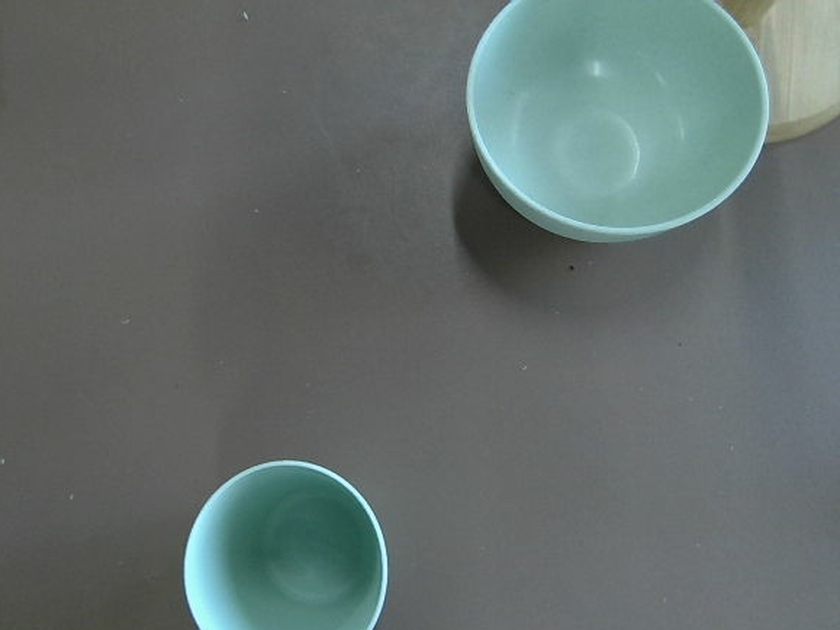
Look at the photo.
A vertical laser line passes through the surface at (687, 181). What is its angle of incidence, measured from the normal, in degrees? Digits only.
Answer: 57
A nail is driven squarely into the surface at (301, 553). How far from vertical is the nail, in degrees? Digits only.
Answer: 2
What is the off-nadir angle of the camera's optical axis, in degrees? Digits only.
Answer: 14
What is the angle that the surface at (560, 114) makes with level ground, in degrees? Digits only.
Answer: 14
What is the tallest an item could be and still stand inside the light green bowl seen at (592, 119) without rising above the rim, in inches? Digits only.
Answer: 1.9
